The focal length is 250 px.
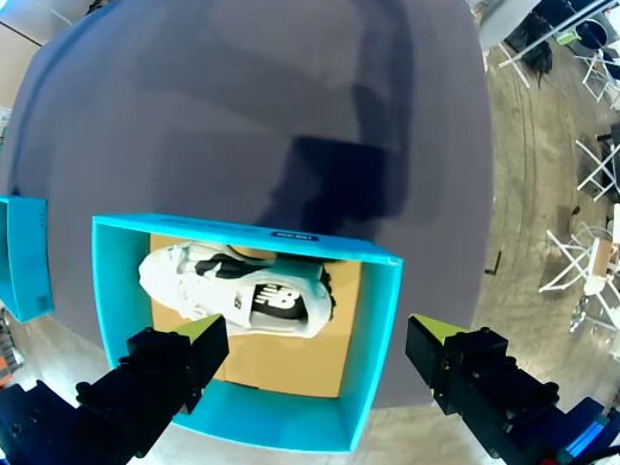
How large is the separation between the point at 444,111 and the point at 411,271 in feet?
0.938

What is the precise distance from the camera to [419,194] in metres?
0.369

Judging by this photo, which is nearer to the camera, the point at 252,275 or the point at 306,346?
the point at 252,275

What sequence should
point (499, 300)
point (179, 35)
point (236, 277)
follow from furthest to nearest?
point (499, 300)
point (179, 35)
point (236, 277)

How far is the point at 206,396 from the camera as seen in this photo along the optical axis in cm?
33.7

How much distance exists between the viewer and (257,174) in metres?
0.367

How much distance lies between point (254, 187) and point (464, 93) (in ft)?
1.384

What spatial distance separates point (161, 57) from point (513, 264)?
1871mm

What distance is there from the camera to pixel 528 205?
1.158 metres

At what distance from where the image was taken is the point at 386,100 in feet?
1.174

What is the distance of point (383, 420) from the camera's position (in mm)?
1287

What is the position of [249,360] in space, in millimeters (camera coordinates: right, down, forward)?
(-105, 221, 384)

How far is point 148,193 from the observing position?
14.53 inches

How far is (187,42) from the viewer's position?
0.346m

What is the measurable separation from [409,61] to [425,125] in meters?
0.132

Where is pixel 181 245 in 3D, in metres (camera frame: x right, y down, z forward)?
(-0.181, 0.020, 0.321)

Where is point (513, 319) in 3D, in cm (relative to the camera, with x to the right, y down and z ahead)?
(137.0, 61.0, 121.8)

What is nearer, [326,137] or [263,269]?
[263,269]

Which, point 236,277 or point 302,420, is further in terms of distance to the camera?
point 302,420

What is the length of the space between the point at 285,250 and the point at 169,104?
0.358 m

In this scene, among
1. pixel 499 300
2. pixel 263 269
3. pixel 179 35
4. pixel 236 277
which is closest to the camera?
pixel 236 277

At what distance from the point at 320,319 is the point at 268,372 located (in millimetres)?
207

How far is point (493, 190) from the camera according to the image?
36.9 centimetres
